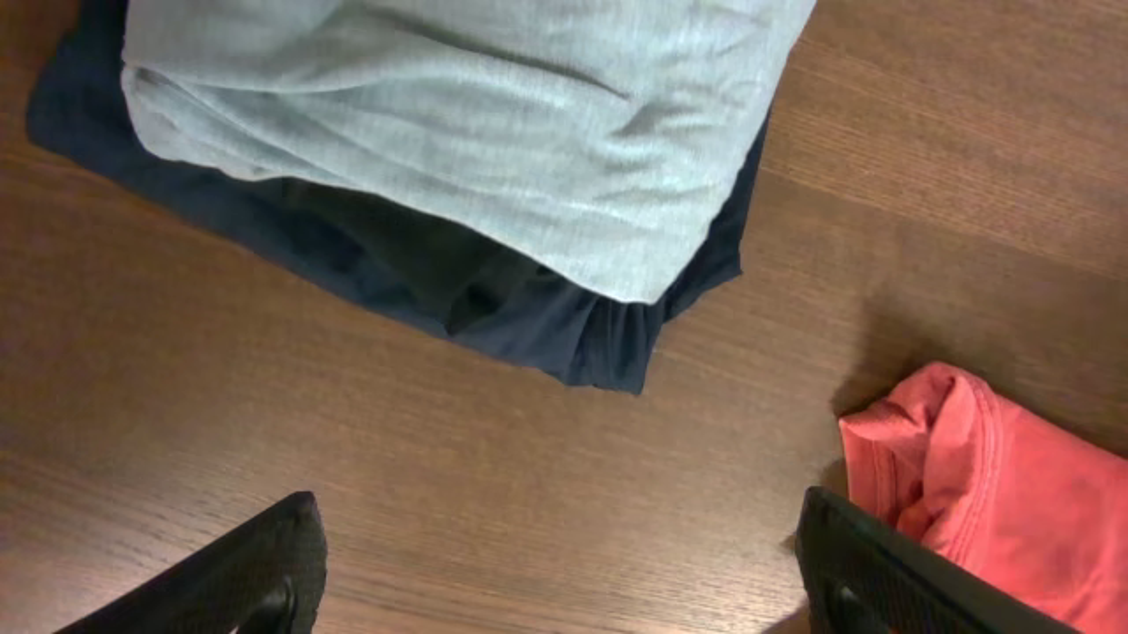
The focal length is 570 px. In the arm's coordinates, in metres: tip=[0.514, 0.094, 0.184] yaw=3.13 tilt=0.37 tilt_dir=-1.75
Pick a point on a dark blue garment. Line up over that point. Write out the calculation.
Dark blue garment: pixel (566, 331)
Where the gripper would land: (539, 361)
Error right in the image ≈ 0.012 m
Error up in the image ≈ 0.014 m
Image right, in the arm's axes = (cos(yaw), sin(yaw)) = (cos(3.13), sin(3.13)) = (-1.000, 0.012)
Image up, in the arm's axes = (-sin(yaw), cos(yaw)) = (-0.012, -1.000)
Move = error right * image right + error up * image up = 0.012 * (-1.000, 0.012) + 0.014 * (-0.012, -1.000) = (-0.012, -0.014) m
Goal = tip + move = (0.514, 0.094) + (-0.012, -0.014) = (0.502, 0.080) m
Length of the move = sqrt((-0.012)^2 + (-0.014)^2) = 0.018 m
Lined up before the move (within 0.02 m)? 0.018 < 0.02, so yes
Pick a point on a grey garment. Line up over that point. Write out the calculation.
Grey garment: pixel (550, 120)
Where the gripper would land: (539, 361)
Error right in the image ≈ 0.002 m
Error up in the image ≈ 0.089 m
Image right, in the arm's axes = (cos(yaw), sin(yaw)) = (cos(3.13), sin(3.13)) = (-1.000, 0.012)
Image up, in the arm's axes = (-sin(yaw), cos(yaw)) = (-0.012, -1.000)
Move = error right * image right + error up * image up = 0.002 * (-1.000, 0.012) + 0.089 * (-0.012, -1.000) = (-0.003, -0.089) m
Goal = tip + move = (0.514, 0.094) + (-0.003, -0.089) = (0.511, 0.005) m
Length of the move = sqrt((-0.003)^2 + (-0.089)^2) = 0.089 m
Lined up before the move (within 0.02 m)? 0.089 >= 0.02, so no
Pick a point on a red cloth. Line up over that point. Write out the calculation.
Red cloth: pixel (984, 483)
Where the gripper would land: (539, 361)
Error right in the image ≈ 0.203 m
Error up in the image ≈ -0.054 m
Image right, in the arm's axes = (cos(yaw), sin(yaw)) = (cos(3.13), sin(3.13)) = (-1.000, 0.012)
Image up, in the arm's axes = (-sin(yaw), cos(yaw)) = (-0.012, -1.000)
Move = error right * image right + error up * image up = 0.203 * (-1.000, 0.012) + (-0.054) * (-0.012, -1.000) = (-0.202, 0.056) m
Goal = tip + move = (0.514, 0.094) + (-0.202, 0.056) = (0.312, 0.150) m
Length of the move = sqrt((-0.202)^2 + 0.056^2) = 0.210 m
Lined up before the move (within 0.02 m)? 0.210 >= 0.02, so no
